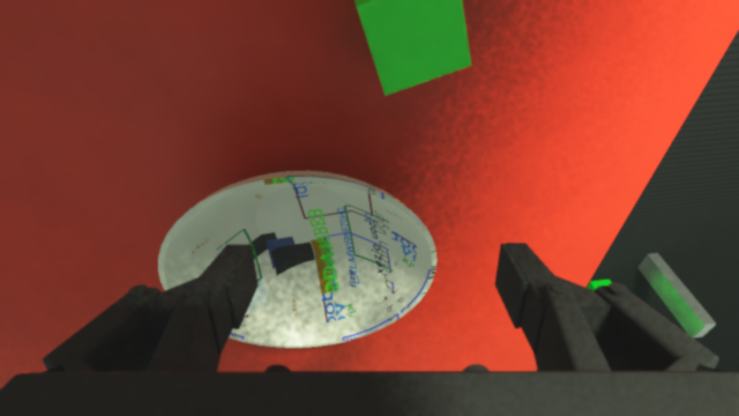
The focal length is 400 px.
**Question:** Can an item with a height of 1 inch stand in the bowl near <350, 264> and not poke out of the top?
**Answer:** yep

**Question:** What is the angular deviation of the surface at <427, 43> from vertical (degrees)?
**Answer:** 90°

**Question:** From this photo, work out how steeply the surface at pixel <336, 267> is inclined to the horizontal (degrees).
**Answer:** 43°

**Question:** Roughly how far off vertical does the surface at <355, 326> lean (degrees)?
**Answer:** 26°

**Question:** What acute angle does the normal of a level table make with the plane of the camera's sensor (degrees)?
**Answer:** 46°

